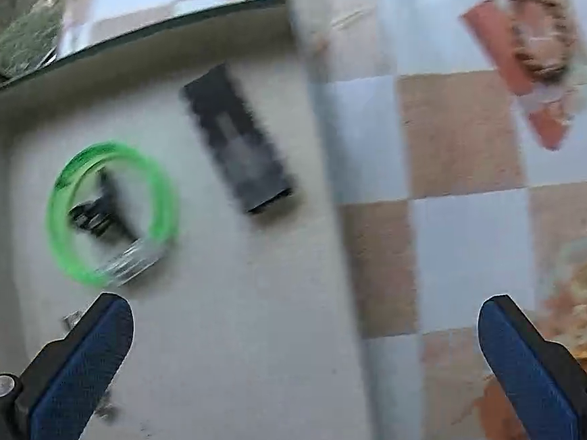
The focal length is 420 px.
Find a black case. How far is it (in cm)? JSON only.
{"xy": [237, 138], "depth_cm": 20.6}
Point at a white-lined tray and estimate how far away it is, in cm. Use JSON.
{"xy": [232, 391], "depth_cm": 18.9}
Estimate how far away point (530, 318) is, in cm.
18.3
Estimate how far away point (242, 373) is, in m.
0.190
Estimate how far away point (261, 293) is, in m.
0.197
